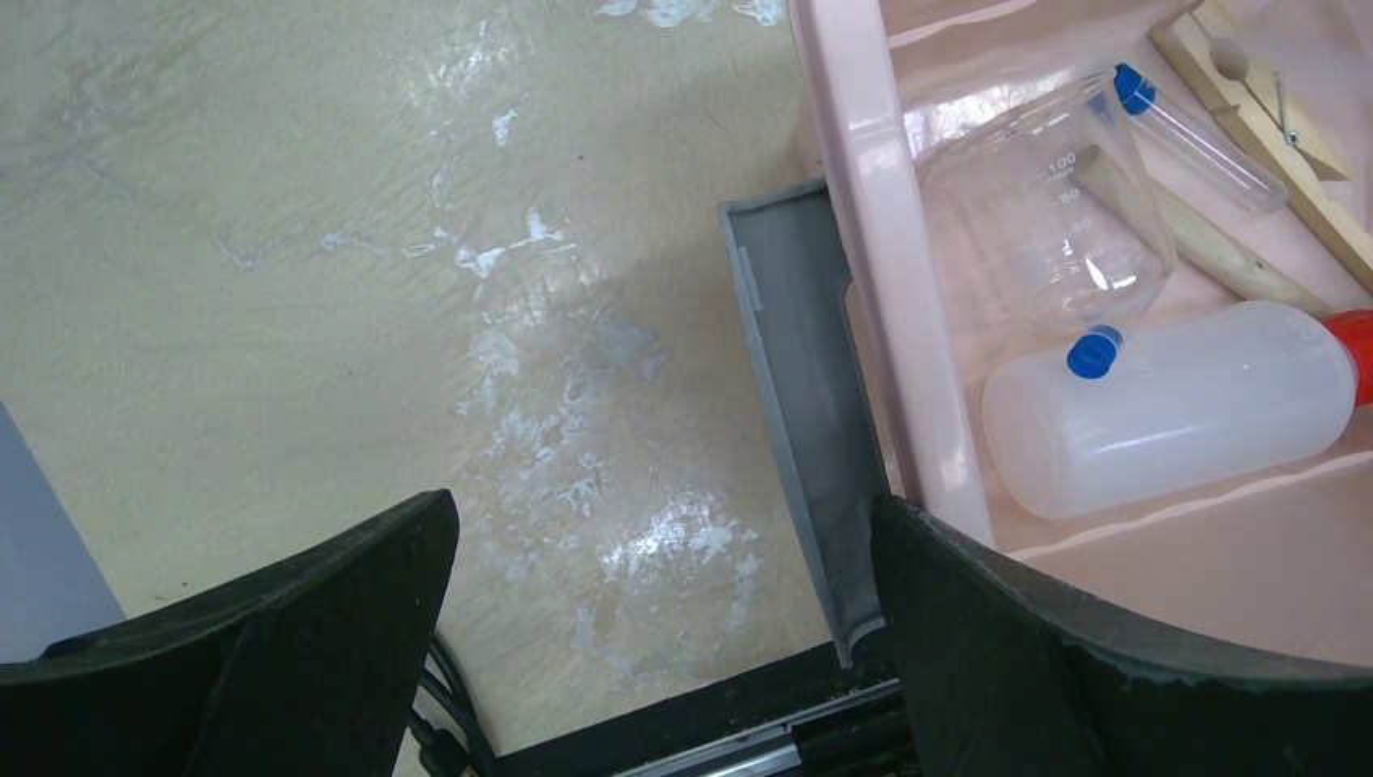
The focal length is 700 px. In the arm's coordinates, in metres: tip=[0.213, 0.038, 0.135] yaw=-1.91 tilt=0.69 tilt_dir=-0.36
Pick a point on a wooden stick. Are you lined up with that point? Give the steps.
Wooden stick: at (1208, 246)
Where the gripper would land if it went straight down: (671, 405)
Offset right in the picture ≈ 0.203 m
Offset up in the picture ≈ 0.062 m
Picture right, in the arm's axes = (cos(yaw), sin(yaw)) = (cos(-1.91), sin(-1.91)) = (-0.333, -0.943)
Picture up, in the arm's axes = (-sin(yaw), cos(yaw)) = (0.943, -0.333)
Move = offset right × picture right + offset up × picture up = 0.203 × (-0.333, -0.943) + 0.062 × (0.943, -0.333) = (-0.009, -0.212) m
New position = tip + move = (0.213, 0.038) + (-0.009, -0.212) = (0.204, -0.174) m
Distance to move = √((-0.009)² + (-0.212)²) = 0.212 m
Lined up (within 0.02 m)? 0.212 ≥ 0.02, so no
